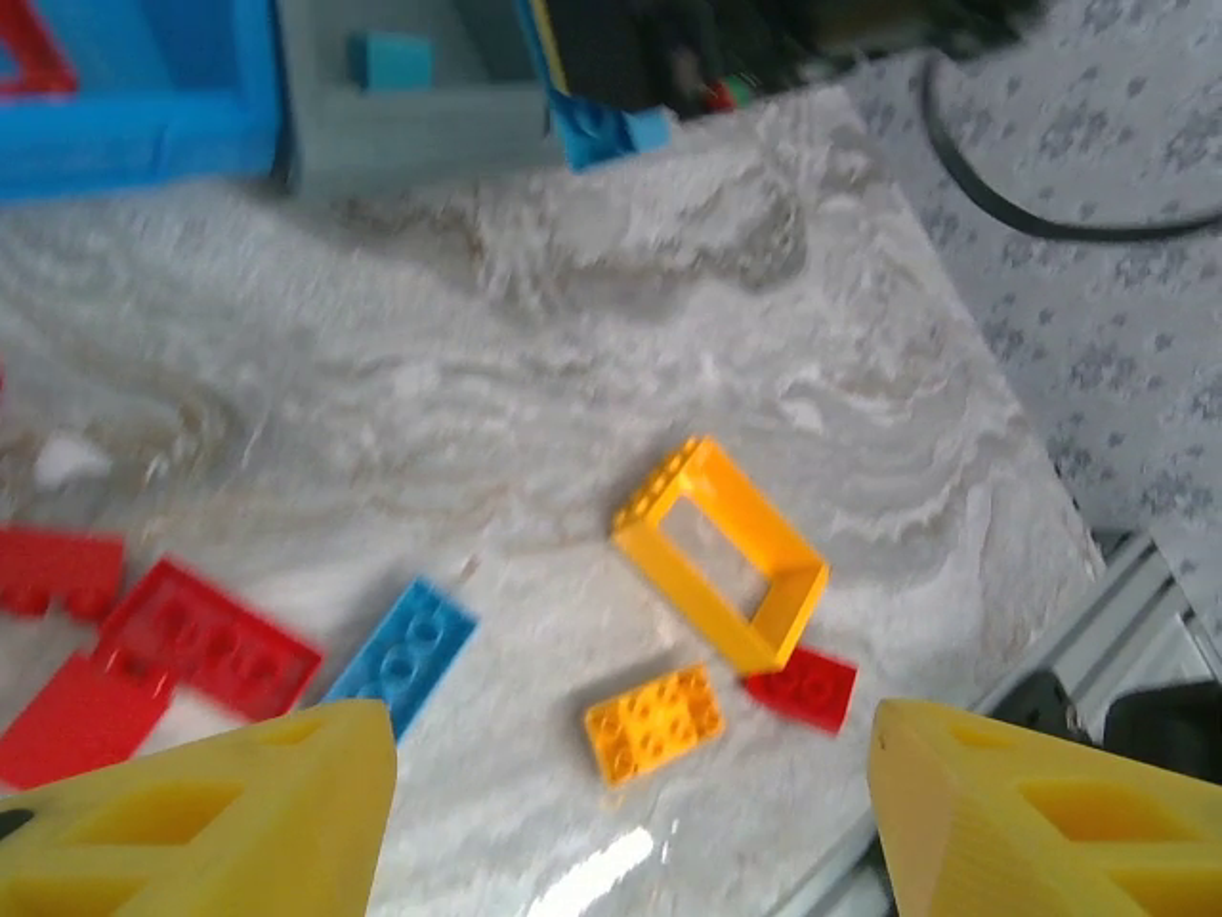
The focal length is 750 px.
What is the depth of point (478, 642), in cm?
31.2
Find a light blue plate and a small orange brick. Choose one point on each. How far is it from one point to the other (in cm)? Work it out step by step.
Light blue plate: at (403, 656), depth ~ 27.5 cm
Small orange brick: at (655, 723), depth ~ 31.9 cm
Offset in the image plane ~ 10.3 cm
Depth offset = 31.9 - 27.5 = 4.4 cm
Distance = sqrt(offset in the image plane**2 + depth offset**2) = sqrt(10.3**2 + 4.4**2) = 11.2 cm
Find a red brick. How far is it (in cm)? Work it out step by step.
Pixel: (800, 684)
Edges: (787, 717), (811, 651)
Span in the image = sqrt((811 - 787)**2 + (717 - 651)**2) = 70 px
Physical span ~ 3.4 cm
Distance = focal length * physical span / span in the image = 750 * 3.4 / 70 = 36.4 cm
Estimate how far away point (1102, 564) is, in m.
0.56
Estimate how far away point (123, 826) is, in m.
0.07
